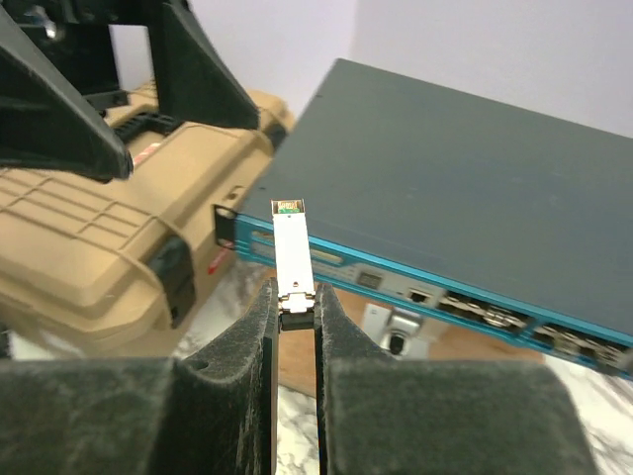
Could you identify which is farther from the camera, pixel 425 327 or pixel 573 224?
pixel 425 327

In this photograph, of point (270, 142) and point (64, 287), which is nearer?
point (64, 287)

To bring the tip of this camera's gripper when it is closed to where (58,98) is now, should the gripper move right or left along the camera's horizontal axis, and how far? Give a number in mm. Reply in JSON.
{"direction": "left", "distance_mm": 88}

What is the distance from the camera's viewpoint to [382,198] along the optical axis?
11.62 inches

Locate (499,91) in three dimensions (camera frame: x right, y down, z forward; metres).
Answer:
(0.285, -0.235, 0.606)

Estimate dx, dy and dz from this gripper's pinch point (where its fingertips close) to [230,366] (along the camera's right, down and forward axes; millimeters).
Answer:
(-11, 5, -75)

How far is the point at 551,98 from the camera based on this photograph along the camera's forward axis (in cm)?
54.5

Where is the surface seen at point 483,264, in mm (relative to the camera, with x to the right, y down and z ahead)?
(112, 17, 264)

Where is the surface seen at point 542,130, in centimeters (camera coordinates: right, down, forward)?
(23.6, -11.6, 40.6)

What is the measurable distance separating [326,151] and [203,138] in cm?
23.8

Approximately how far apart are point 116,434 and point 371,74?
1.487 feet

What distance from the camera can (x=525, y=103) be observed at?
57.8 centimetres

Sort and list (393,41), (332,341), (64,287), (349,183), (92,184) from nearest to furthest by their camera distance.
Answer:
(332,341), (349,183), (64,287), (92,184), (393,41)

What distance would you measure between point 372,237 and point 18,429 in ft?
0.796

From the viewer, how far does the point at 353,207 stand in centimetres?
28.3

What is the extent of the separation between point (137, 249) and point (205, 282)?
0.616 feet

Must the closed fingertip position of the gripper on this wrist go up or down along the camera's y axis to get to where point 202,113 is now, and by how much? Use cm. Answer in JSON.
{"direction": "up", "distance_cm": 9.6}

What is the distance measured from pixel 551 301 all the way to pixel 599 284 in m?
0.048

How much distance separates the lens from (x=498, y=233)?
28.8cm

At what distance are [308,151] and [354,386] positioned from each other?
11.82 inches

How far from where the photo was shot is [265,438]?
76mm

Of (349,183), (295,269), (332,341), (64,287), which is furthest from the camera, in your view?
(64,287)

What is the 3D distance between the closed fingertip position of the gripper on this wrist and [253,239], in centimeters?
12.8

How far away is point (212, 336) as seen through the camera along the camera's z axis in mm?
545

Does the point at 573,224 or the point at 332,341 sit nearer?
the point at 332,341

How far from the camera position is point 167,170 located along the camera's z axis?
0.444 m

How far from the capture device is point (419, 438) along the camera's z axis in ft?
0.099
